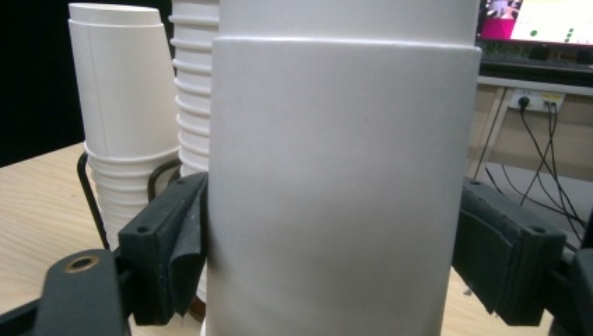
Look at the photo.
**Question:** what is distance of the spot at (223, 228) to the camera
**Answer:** approx. 0.073 m

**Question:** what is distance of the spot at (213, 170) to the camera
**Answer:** approx. 0.075 m

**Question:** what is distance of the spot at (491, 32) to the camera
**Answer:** approx. 1.566 m

